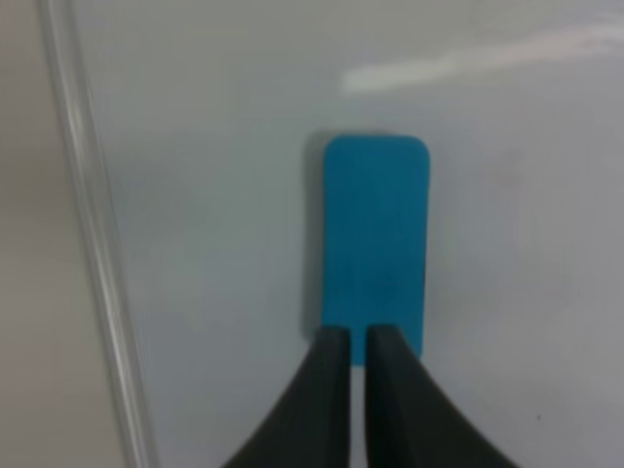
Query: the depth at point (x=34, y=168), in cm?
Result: 30.6
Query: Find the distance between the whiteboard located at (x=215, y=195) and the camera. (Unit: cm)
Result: 29.4
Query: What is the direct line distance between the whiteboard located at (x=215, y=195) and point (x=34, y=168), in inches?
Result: 3.8
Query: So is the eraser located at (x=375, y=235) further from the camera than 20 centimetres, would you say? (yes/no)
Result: Yes
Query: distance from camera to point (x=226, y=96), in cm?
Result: 28.7
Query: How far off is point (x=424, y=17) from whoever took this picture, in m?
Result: 0.268
